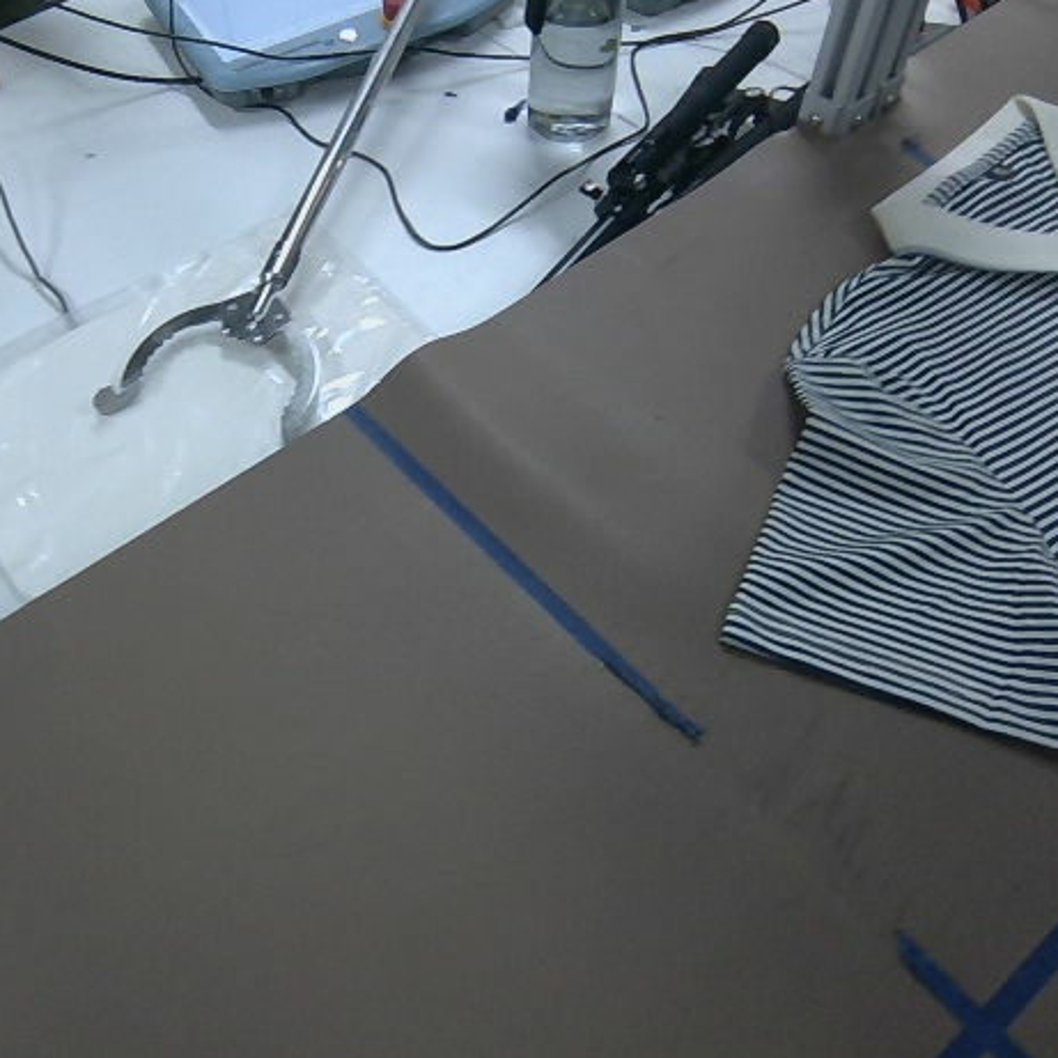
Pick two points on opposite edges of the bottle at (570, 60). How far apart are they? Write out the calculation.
Physical size ≈ 6.6 cm
Endpoints: (531, 60), (616, 60)
Size in pixels = 616 - 531 = 85 px
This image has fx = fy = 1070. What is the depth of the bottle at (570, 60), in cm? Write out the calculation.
Depth = focal length · physical size / size in pixels = 1070 · 6.6 / 85 = 83.1 cm
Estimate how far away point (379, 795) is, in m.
0.46
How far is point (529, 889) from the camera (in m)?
0.43
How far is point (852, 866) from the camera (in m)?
0.43
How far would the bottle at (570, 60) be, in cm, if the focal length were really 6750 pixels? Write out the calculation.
Depth = focal length · physical size / size in pixels = 6750 · 6.6 / 85 = 524.1 cm
